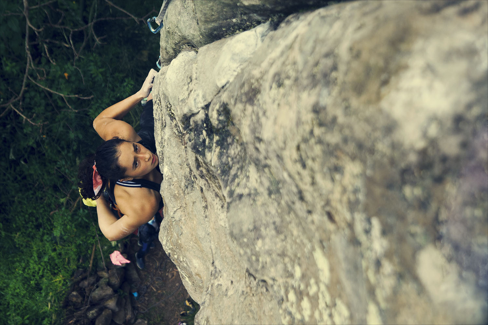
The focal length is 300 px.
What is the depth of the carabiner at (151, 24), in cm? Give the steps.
Edges: (147, 19), (160, 30)
Real size ~ 13.6 cm
Size in the image = sqrt((160 - 147)**2 + (30 - 19)**2) = 17 px
Distance = focal length * real size / size in the image = 300 * 13.6 / 17 = 240.0 cm
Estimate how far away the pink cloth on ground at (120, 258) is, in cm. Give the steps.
Edges: (114, 250), (128, 263)
Real size ~ 22.4 cm
Size in the image = sqrt((128 - 114)**2 + (263 - 250)**2) = 19 px
Distance = focal length * real size / size in the image = 300 * 22.4 / 19 = 353.7 cm
